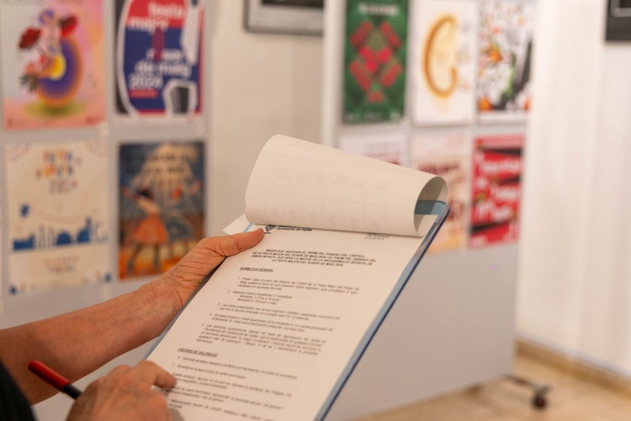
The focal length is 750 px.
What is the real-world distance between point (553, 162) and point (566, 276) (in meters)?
0.55

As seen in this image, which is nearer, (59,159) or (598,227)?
(59,159)

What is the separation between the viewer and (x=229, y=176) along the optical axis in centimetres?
260

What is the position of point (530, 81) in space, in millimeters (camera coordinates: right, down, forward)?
(890, -534, 3104)

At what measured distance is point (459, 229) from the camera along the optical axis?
2.99 m

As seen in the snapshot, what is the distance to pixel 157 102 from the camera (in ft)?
7.77

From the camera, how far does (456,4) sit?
2809mm

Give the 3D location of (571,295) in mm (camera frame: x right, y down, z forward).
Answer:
(1209, 399, 3551)

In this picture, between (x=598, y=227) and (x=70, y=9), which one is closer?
(x=70, y=9)

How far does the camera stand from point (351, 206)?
104cm

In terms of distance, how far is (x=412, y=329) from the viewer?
288 centimetres

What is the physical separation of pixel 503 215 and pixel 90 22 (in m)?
1.81

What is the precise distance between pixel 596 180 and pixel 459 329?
0.99 meters

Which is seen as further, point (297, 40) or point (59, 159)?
point (297, 40)

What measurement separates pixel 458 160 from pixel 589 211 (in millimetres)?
874

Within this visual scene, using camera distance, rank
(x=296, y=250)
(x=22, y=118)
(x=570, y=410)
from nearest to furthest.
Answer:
(x=296, y=250)
(x=22, y=118)
(x=570, y=410)

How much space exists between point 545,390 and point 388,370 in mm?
775

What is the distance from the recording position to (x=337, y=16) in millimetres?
2492

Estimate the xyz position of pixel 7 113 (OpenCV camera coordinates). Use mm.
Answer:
(-860, -269, 2098)

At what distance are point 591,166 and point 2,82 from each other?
251cm

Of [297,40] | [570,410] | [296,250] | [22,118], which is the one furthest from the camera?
[570,410]

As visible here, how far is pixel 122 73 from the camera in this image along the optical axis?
2.29m

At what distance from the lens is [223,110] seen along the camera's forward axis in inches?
100
